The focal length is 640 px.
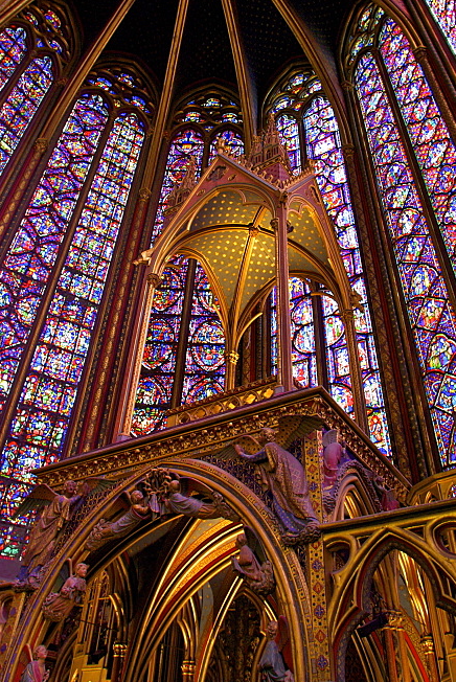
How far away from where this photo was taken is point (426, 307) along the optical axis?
370 inches

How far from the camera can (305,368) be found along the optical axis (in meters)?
10.7

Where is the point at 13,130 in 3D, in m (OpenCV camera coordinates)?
(-4.24, -4.17, 12.50)

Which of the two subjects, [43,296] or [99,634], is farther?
[43,296]

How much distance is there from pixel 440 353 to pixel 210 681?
5122mm

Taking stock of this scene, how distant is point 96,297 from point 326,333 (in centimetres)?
449

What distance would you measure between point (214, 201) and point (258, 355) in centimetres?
373

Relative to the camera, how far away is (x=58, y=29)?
13.9 metres

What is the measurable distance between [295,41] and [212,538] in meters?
12.0

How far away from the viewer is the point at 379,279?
10116 mm

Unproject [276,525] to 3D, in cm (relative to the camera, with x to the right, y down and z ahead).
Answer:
(39, 144, 513)

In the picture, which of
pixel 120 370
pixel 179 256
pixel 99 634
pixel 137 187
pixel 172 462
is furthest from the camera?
pixel 137 187

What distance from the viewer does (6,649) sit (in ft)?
19.6

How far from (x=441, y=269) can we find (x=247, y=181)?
10.2ft

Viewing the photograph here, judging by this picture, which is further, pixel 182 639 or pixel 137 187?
pixel 137 187

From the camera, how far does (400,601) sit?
6029mm

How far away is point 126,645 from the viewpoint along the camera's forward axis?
7.07 meters

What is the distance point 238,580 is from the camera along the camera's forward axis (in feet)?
26.6

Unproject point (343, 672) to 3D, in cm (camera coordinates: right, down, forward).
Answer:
(80, 225, 453)

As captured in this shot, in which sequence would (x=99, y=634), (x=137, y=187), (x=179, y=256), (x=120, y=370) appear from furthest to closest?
(x=137, y=187), (x=120, y=370), (x=179, y=256), (x=99, y=634)

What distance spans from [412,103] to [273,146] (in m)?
4.24

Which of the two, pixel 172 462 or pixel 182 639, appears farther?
pixel 182 639

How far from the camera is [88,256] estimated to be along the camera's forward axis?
12.7 meters
